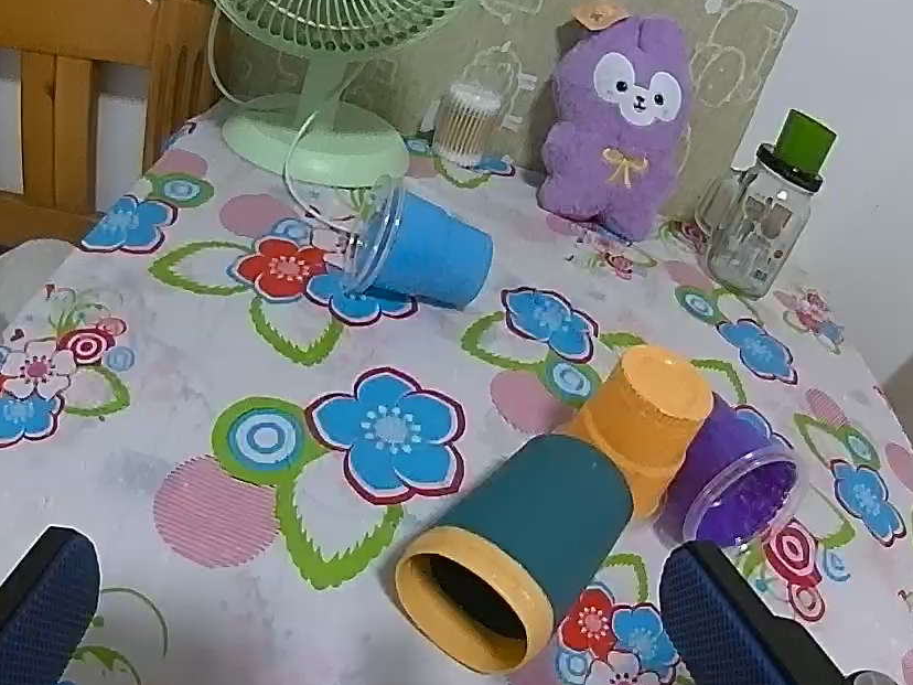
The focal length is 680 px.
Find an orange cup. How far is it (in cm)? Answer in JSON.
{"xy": [646, 414], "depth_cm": 29.7}
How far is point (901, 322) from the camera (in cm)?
75.7
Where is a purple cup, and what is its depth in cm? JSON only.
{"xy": [744, 453], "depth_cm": 29.7}
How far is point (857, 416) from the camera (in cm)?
49.1
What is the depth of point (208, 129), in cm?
59.7
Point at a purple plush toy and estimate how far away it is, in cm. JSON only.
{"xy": [622, 85], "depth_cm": 57.0}
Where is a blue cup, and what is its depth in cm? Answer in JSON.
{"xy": [414, 249], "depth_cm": 41.3}
